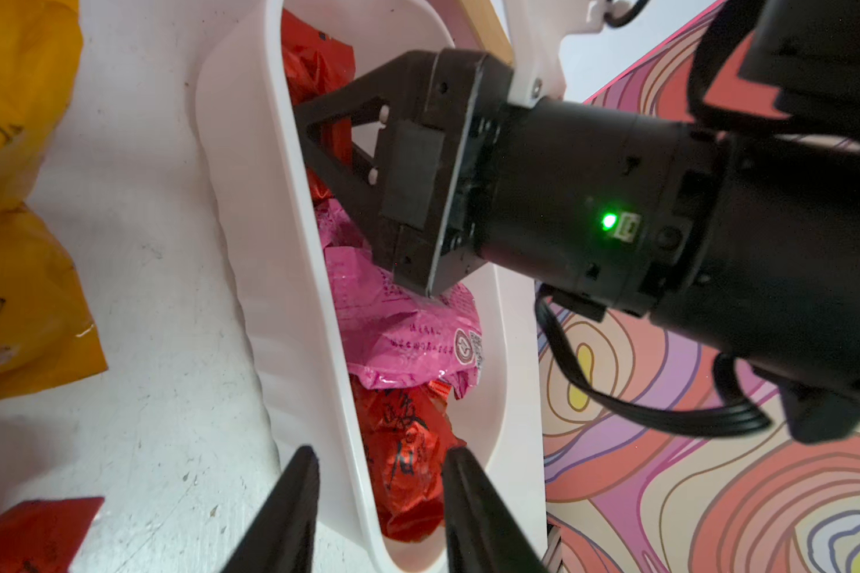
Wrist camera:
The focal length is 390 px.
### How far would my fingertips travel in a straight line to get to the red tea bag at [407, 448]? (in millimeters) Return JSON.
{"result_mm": 67}

